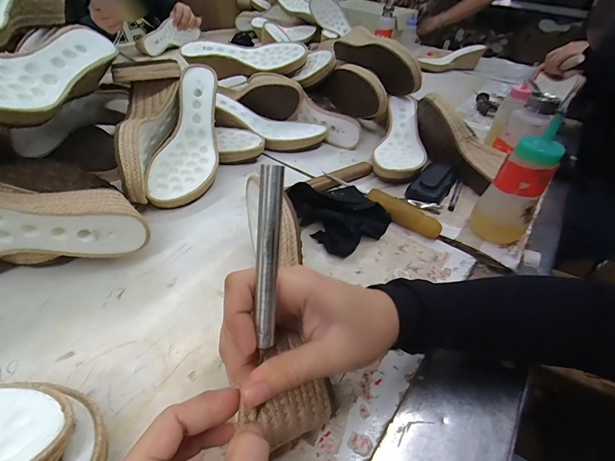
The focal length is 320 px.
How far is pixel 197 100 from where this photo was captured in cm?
47.0

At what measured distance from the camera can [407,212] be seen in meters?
0.409

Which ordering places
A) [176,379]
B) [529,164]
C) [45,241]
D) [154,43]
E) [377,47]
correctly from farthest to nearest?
1. [154,43]
2. [377,47]
3. [529,164]
4. [45,241]
5. [176,379]

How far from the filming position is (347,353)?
0.594 feet

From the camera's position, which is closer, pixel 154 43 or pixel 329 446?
pixel 329 446

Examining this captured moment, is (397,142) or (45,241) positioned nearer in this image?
(45,241)

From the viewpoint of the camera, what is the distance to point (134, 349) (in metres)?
0.267

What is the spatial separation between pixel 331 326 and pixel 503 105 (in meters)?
0.571

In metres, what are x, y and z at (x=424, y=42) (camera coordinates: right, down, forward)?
(0.511, -0.825, 1.393)

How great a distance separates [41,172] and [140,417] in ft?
0.921

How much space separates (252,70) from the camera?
2.017 ft

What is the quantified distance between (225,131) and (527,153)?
0.438 metres

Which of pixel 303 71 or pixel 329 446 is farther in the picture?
pixel 303 71

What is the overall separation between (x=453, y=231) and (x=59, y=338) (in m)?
0.441

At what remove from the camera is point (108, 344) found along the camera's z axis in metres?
0.268

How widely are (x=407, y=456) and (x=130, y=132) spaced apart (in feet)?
1.369

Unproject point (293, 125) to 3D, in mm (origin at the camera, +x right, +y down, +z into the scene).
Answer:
(-26, -197, 596)

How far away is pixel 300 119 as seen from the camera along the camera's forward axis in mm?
617

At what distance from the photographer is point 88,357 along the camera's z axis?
0.259 metres

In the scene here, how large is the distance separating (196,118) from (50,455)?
0.412 m

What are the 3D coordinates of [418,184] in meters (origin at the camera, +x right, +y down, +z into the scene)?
(0.162, -0.067, 0.462)

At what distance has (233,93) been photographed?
61.8 centimetres

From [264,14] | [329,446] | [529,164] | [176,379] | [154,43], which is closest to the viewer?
[329,446]
